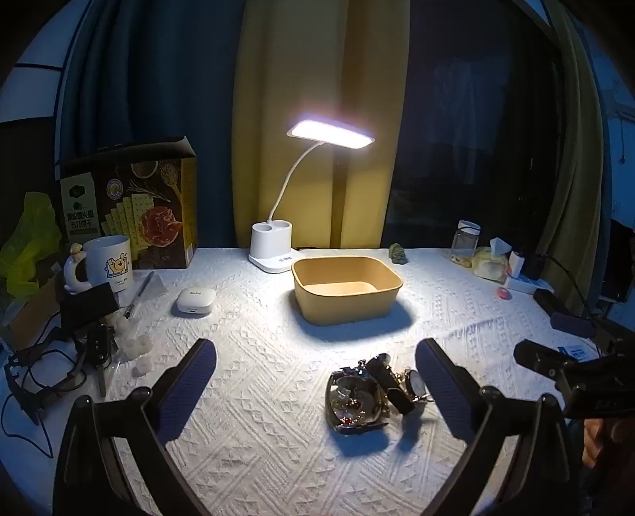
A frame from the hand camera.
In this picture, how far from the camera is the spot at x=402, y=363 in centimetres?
28.4 cm
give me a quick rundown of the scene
A table with a textured white cover is lit by a lit desk lamp, with curtains and a dark window behind it. A yellowish bin sits near the middle, with a shiny metal container of small items in front of it. A mug, a food box and cables are on the left, and a jar and other small items are on the right.
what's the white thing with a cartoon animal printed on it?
A mug
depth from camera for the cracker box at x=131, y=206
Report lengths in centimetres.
34.5 cm
